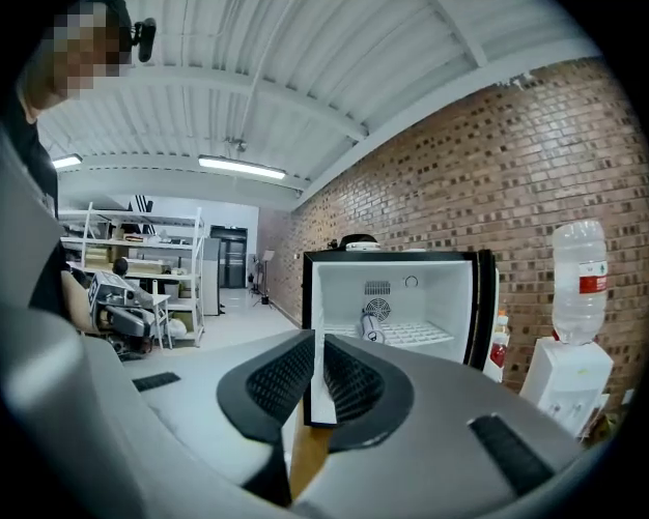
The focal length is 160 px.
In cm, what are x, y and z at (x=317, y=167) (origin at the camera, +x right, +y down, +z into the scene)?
(-12.0, -168.6, 260.1)

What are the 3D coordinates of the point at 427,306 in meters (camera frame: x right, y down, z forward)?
(0.367, 0.168, 0.490)

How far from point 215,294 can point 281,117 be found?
3.793 m

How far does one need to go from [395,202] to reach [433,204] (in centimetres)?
37.2

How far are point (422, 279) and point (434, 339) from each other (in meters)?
0.228

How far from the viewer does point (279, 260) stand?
13.899 feet

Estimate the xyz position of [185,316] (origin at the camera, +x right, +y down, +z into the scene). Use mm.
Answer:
(-2072, 868, 1798)

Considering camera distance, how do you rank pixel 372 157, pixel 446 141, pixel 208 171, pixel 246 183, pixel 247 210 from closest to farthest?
1. pixel 446 141
2. pixel 372 157
3. pixel 208 171
4. pixel 246 183
5. pixel 247 210

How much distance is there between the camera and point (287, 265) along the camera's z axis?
12.003ft

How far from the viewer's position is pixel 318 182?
101.34 inches

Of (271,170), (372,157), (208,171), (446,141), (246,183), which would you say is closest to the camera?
(446,141)

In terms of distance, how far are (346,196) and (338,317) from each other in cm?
176.0

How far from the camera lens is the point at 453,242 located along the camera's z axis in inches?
36.36

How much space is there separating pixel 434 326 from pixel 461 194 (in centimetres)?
100.6

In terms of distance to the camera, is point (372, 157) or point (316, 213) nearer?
point (372, 157)

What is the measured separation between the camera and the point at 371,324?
1.211ft

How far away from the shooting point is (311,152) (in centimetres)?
220.6

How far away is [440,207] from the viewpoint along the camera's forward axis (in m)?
0.997

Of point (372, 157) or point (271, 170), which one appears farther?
point (271, 170)

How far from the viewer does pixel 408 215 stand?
1226 mm

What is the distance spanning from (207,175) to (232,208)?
2.554 meters

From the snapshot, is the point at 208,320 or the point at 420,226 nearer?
the point at 420,226

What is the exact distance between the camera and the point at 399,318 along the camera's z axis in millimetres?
508
